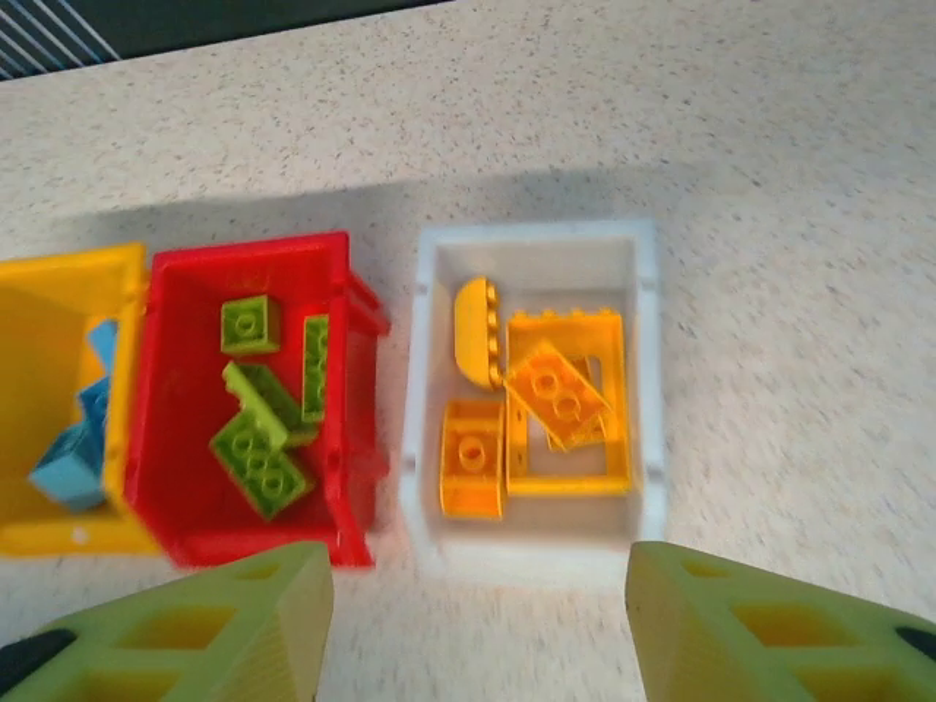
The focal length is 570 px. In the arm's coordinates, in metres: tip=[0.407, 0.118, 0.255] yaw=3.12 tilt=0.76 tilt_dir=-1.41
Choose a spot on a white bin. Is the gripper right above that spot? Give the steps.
White bin: at (553, 541)
Going straight down, the gripper lands at: (545, 539)
Gap right in the image ≈ 0.004 m
Gap up in the image ≈ -0.001 m
Image right, in the arm's axes = (cos(yaw), sin(yaw)) = (cos(3.12), sin(3.12)) = (-1.000, 0.022)
Image up, in the arm's axes = (-sin(yaw), cos(yaw)) = (-0.022, -1.000)
Move = gap right * image right + gap up * image up = 0.004 * (-1.000, 0.022) + (-0.001) * (-0.022, -1.000) = (-0.004, 0.001) m
Target = tip + move = (0.407, 0.118) + (-0.004, 0.001) = (0.403, 0.119) m
Length of the move = sqrt((-0.004)^2 + 0.001^2) = 0.004 m
Lined up (within 0.02 m)? 0.004 < 0.02, so yes
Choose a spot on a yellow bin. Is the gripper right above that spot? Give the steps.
Yellow bin: at (53, 296)
Going straight down, the gripper lands at: (545, 539)
Gap right in the image ≈ -0.315 m
Gap up in the image ≈ 0.153 m
Image right, in the arm's axes = (cos(yaw), sin(yaw)) = (cos(3.12), sin(3.12)) = (-1.000, 0.022)
Image up, in the arm's axes = (-sin(yaw), cos(yaw)) = (-0.022, -1.000)
Move = gap right * image right + gap up * image up = -0.315 * (-1.000, 0.022) + 0.153 * (-0.022, -1.000) = (0.312, -0.160) m
Target = tip + move = (0.407, 0.118) + (0.312, -0.160) = (0.719, -0.042) m
Length of the move = sqrt(0.312^2 + (-0.160)^2) = 0.351 m
Lined up (within 0.02 m)? 0.351 >= 0.02, so no
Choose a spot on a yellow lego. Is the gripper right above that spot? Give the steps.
Yellow lego: at (473, 430)
Going straight down, the gripper lands at: (545, 539)
Gap right in the image ≈ -0.036 m
Gap up in the image ≈ 0.056 m
Image right, in the arm's axes = (cos(yaw), sin(yaw)) = (cos(3.12), sin(3.12)) = (-1.000, 0.022)
Image up, in the arm's axes = (-sin(yaw), cos(yaw)) = (-0.022, -1.000)
Move = gap right * image right + gap up * image up = -0.036 * (-1.000, 0.022) + 0.056 * (-0.022, -1.000) = (0.035, -0.057) m
Target = tip + move = (0.407, 0.118) + (0.035, -0.057) = (0.442, 0.061) m
Length of the move = sqrt(0.035^2 + (-0.057)^2) = 0.067 m
Lined up (within 0.02 m)? 0.067 >= 0.02, so no
